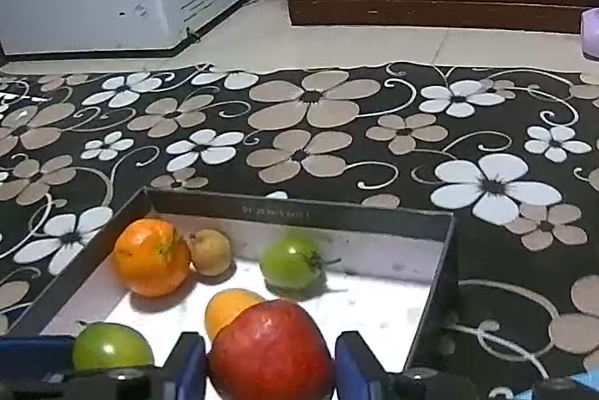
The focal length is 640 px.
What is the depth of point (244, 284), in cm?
32.8
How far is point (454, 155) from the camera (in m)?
0.394
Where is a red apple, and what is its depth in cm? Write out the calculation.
Location: (267, 362)
Opposite edges: (222, 394), (325, 343)
Size in the image = sqrt((325 - 222)^2 + (394 - 343)^2) = 115 px
Actual size ≈ 2.5 cm
Distance from the camera = focal length * actual size / size in the image = 640 * 2.5 / 115 = 13.9 cm
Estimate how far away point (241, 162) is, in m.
0.439
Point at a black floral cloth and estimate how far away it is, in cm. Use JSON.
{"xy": [588, 265], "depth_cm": 29.0}
